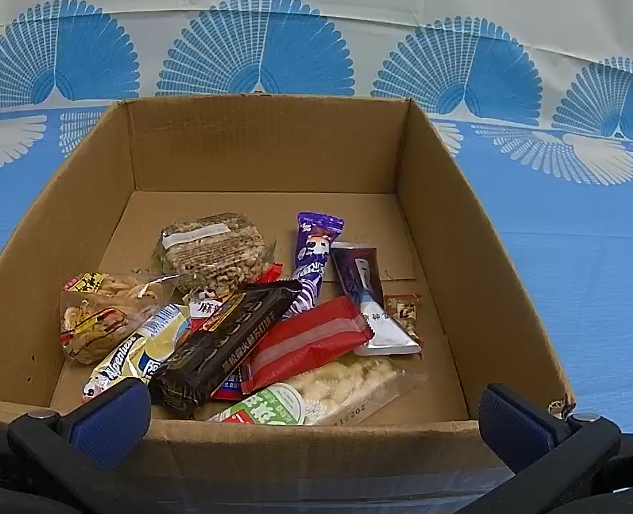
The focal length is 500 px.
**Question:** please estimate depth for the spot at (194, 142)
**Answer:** 458 mm or so.

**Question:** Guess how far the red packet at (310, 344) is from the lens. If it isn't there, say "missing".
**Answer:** The depth is 283 mm.

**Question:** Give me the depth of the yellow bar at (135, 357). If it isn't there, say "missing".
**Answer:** It's 284 mm away.

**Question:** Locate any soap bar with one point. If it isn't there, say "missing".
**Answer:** missing

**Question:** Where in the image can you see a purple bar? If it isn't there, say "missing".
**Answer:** (315, 256)

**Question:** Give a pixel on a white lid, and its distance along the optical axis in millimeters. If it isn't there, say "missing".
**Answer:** missing

